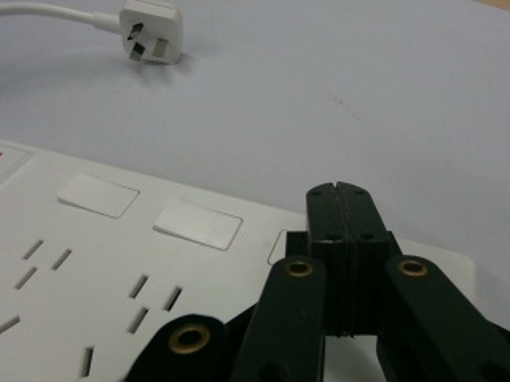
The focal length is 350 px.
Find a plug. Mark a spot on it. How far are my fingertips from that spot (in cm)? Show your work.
Where the fingertips would meet: at (332, 211), depth ≈ 11.2 cm
Plug: at (150, 18), depth ≈ 21.2 cm
Ahead = object depth − fingertip depth = 21.2 − 11.2 = 10.0 cm
Right of the fingertips ≈ -10.4 cm
Down from the fingertips ≈ -11.3 cm
Total distance = √(ahead² + right² + down²) = √(10.0² + (-10.4)² + (-11.3)²) = 18.3 cm
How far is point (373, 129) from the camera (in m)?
0.185
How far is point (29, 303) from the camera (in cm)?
10.5
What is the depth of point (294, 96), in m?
0.207
